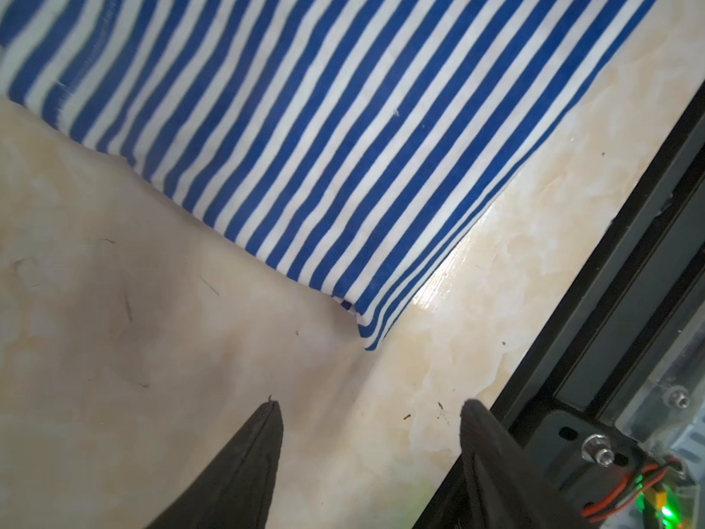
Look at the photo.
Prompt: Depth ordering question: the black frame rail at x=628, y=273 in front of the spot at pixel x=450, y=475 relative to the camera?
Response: yes

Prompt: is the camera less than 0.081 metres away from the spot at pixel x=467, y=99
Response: no

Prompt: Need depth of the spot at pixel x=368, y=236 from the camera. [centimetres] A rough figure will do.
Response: 13 centimetres

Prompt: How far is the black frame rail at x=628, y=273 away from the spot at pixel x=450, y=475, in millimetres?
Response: 138 millimetres

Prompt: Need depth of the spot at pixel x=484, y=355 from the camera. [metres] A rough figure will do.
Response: 0.15 metres

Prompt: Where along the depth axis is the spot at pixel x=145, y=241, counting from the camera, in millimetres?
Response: 137 millimetres

